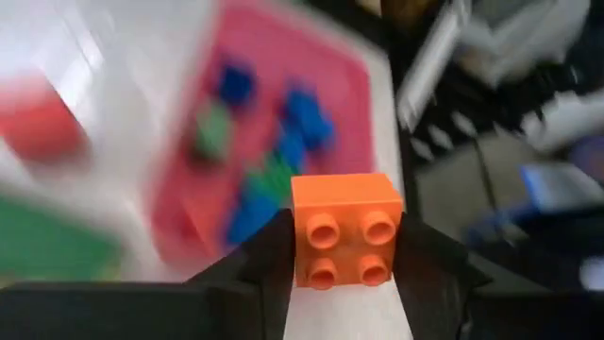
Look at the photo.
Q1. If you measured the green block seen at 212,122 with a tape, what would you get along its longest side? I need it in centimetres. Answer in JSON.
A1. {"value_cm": 3.9}

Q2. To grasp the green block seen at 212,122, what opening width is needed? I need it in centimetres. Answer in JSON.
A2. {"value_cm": 2.2}

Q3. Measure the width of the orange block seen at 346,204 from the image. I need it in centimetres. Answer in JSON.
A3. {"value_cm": 3.0}

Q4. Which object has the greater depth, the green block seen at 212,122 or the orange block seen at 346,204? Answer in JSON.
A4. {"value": "green block"}

